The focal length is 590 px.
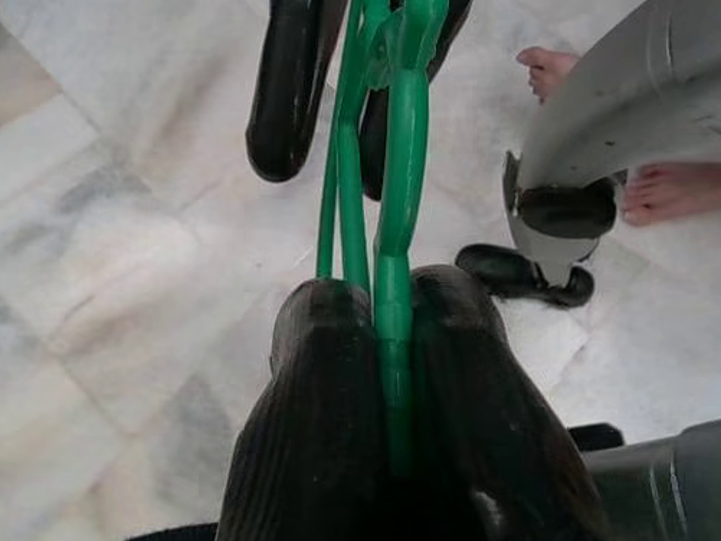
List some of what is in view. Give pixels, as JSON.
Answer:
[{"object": "person", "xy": [684, 184]}]

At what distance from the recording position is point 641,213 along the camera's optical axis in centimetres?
81.5

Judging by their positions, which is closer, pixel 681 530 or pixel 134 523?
pixel 681 530

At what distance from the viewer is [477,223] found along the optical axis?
2.738 ft

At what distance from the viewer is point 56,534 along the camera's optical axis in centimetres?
78.0

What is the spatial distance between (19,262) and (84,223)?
114 millimetres

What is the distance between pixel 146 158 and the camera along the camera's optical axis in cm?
88.0

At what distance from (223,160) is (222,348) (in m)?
0.285

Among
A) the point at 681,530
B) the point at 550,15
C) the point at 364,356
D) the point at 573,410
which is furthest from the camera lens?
the point at 550,15

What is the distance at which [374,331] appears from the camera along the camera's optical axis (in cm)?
7.5

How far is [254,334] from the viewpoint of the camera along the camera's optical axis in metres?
0.821

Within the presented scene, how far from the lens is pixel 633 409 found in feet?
2.556

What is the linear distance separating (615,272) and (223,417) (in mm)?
582

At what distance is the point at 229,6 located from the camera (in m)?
0.927

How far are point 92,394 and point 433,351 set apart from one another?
0.857 metres

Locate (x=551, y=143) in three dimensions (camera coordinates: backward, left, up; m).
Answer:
(-0.413, -0.134, 0.090)

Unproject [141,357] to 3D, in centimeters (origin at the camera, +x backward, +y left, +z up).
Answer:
(-82.1, 31.5, -12.5)

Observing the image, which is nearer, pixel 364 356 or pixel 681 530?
pixel 364 356
